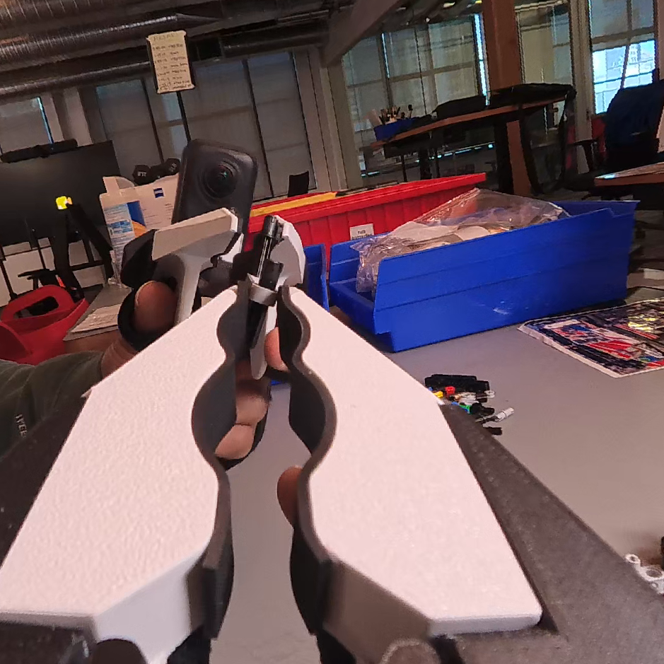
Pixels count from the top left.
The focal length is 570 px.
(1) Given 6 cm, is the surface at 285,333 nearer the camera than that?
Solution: No
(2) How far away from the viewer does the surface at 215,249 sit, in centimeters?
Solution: Estimated at 20.6 cm.
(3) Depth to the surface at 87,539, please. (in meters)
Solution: The depth is 0.068 m.
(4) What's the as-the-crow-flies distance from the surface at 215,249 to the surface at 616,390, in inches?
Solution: Around 13.9 in, point to point.
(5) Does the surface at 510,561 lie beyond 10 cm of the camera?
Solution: No
